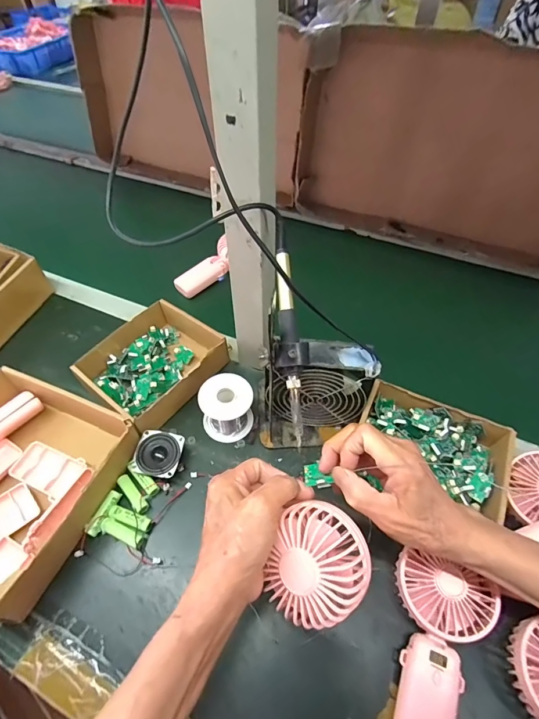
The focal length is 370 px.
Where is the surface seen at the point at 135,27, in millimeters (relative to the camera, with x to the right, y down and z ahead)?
(-266, -660, 745)

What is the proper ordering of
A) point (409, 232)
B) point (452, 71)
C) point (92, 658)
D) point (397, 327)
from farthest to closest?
point (397, 327)
point (409, 232)
point (452, 71)
point (92, 658)

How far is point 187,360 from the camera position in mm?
546

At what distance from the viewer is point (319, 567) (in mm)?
283

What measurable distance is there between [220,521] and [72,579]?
0.226m

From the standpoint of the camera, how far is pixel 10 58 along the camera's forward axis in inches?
48.99

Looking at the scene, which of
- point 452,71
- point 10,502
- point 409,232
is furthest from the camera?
point 409,232

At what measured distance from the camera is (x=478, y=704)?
1.102 feet

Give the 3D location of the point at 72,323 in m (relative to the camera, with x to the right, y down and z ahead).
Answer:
(-0.317, -0.058, 0.604)

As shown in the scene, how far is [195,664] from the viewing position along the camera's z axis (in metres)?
0.244

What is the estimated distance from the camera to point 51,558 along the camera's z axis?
368mm

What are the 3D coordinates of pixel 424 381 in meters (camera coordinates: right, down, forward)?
(0.361, 0.051, 0.874)

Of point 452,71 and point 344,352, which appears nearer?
point 344,352

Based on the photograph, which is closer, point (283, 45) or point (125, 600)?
point (125, 600)

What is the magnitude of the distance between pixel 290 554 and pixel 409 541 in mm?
94

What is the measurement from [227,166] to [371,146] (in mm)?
502

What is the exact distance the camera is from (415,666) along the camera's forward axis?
1.059 ft

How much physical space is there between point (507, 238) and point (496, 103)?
237 mm

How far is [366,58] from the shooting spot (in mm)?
607

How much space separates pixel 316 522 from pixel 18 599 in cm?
28.4

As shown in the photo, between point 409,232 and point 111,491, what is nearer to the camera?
point 111,491

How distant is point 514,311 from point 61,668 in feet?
2.790

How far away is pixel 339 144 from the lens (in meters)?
0.714
